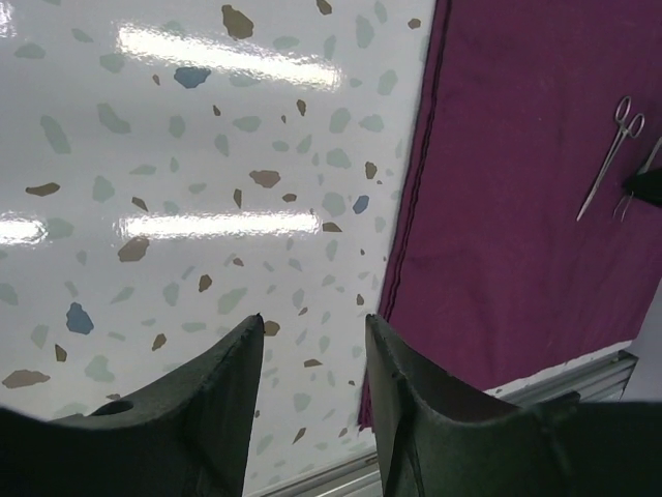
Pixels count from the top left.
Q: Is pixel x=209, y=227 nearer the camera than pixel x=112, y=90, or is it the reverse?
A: pixel x=112, y=90
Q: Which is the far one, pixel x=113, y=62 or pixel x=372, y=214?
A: pixel x=372, y=214
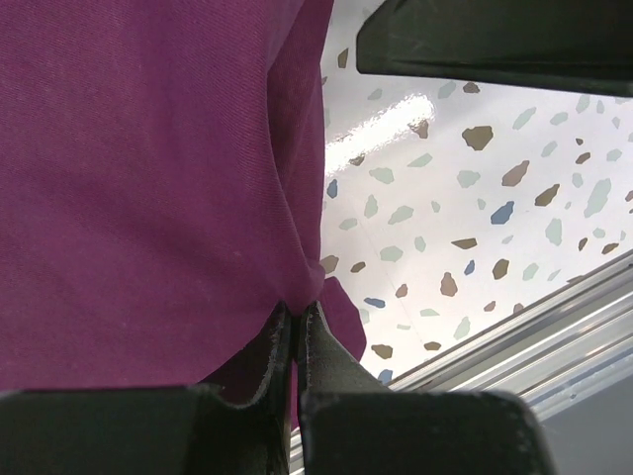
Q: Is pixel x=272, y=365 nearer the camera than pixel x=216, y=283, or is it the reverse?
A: pixel x=272, y=365
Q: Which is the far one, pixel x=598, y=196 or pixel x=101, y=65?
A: pixel x=598, y=196
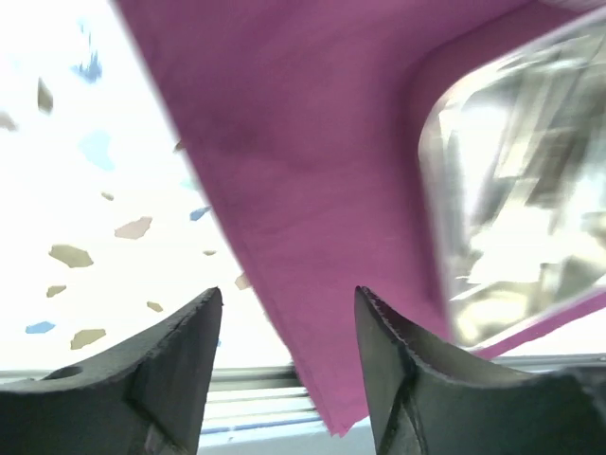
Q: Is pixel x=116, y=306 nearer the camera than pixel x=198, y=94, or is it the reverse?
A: pixel x=198, y=94
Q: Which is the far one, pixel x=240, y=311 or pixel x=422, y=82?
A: pixel x=240, y=311
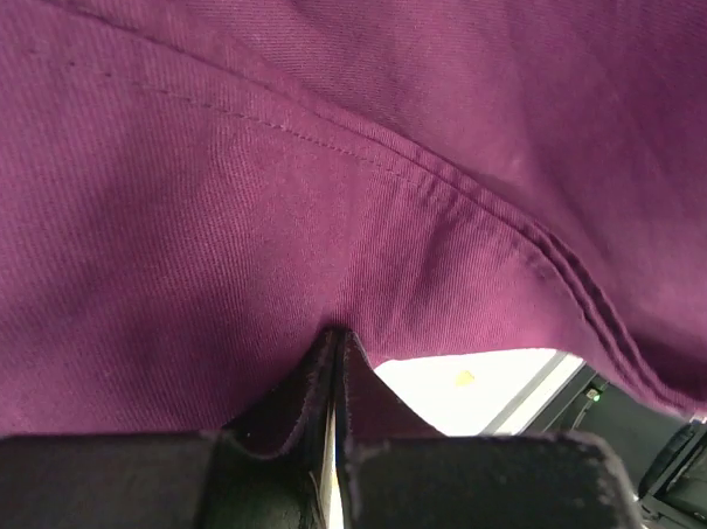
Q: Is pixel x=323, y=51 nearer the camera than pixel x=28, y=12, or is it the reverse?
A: pixel x=28, y=12
